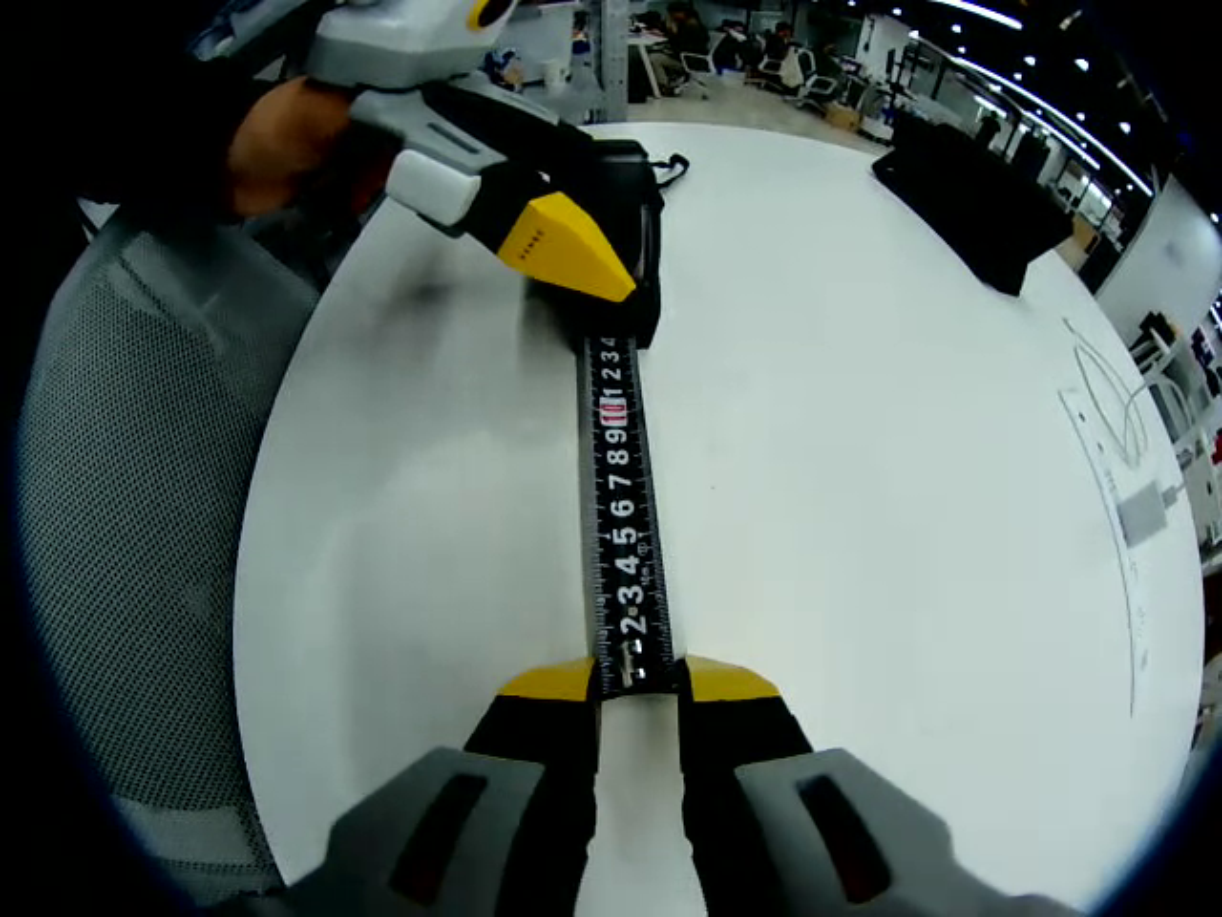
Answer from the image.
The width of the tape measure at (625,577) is 1 inch.
